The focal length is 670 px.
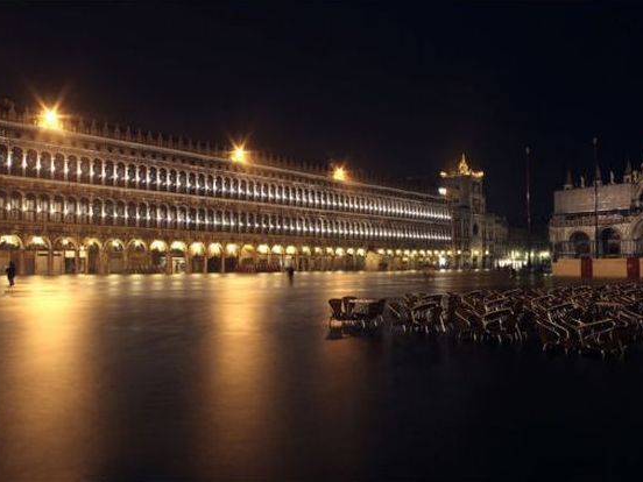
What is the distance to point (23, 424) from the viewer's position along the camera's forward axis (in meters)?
7.34

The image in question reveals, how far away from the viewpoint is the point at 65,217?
70870mm

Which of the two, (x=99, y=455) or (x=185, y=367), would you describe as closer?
(x=99, y=455)

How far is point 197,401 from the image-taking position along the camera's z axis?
8.44 m

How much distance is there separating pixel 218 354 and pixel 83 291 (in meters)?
23.8

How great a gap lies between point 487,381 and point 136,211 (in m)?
73.1

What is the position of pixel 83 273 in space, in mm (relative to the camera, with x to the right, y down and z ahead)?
(-25031, 3372, 71459)

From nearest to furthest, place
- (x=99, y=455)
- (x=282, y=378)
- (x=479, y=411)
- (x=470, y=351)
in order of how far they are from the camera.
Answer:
1. (x=99, y=455)
2. (x=479, y=411)
3. (x=282, y=378)
4. (x=470, y=351)

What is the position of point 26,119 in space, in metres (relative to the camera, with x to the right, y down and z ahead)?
(-30.07, -12.40, 69.39)

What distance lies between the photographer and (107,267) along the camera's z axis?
242ft

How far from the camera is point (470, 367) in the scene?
11.0m

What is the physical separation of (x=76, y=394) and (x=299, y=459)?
4025 millimetres

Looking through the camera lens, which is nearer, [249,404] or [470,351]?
[249,404]

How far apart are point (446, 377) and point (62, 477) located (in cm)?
593

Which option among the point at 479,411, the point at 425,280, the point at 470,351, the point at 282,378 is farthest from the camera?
the point at 425,280

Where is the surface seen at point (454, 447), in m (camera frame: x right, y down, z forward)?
(1.29, 2.00, 6.50)

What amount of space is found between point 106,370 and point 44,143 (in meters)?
66.1

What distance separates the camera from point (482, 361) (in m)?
11.6

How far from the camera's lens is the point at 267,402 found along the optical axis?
836cm

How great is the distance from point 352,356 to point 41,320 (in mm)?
10045

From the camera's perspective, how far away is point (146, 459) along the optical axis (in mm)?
6174

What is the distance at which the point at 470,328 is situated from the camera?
14564 millimetres

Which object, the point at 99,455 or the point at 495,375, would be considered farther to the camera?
the point at 495,375
